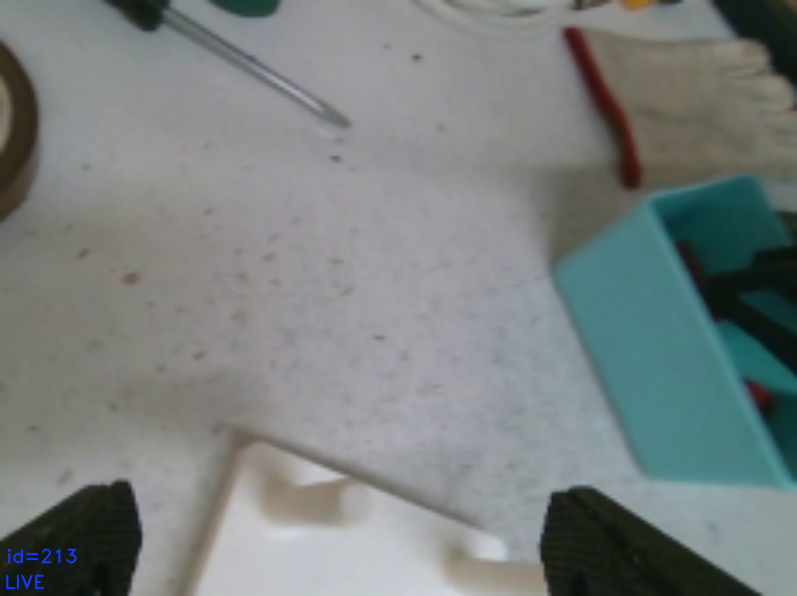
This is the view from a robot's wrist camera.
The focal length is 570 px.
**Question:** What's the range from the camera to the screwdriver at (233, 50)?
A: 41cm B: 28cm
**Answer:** B

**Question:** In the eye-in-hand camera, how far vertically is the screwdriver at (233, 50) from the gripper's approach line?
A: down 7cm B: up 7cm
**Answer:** B

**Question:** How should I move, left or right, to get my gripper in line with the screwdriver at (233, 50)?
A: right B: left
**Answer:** B

